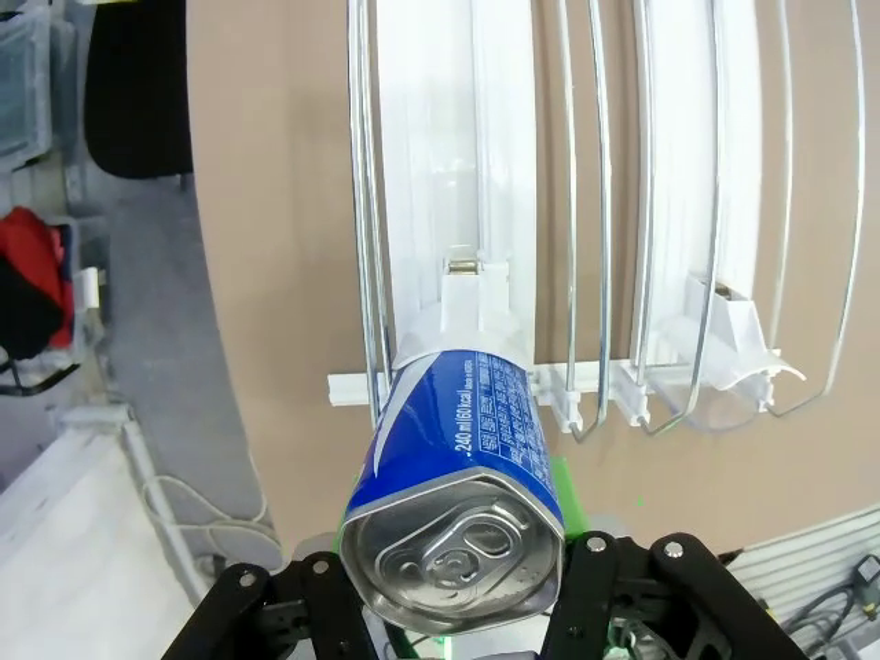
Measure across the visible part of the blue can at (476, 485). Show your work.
Real span ≈ 4.8 cm
Endpoints: (344, 517), (548, 469)
Span in pixels = √((548 − 344)² + (517 − 469)²) = 210 px
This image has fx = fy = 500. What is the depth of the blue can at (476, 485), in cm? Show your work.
Distance from the camera = focal length × real span ÷ span in pixels = 500 × 4.8 ÷ 210 = 11.4 cm
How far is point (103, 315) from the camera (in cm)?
115.8
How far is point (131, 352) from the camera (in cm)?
119.9
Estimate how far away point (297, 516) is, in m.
0.277
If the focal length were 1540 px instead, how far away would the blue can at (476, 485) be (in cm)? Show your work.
Distance from the camera = focal length × real span ÷ span in pixels = 1540 × 4.8 ÷ 210 = 35.2 cm
